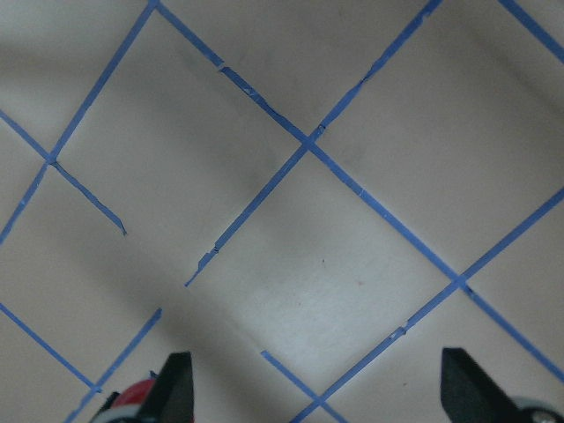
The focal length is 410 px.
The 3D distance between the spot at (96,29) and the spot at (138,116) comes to 4.4 inches.
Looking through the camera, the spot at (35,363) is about 24.7 inches away.
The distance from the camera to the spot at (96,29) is 19.2 inches.
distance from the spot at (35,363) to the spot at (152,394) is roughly 25.3 inches
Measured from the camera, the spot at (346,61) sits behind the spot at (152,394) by 13.0 inches.
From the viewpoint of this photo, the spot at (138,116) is 19.8 inches away.
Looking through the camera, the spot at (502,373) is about 19.6 inches away.
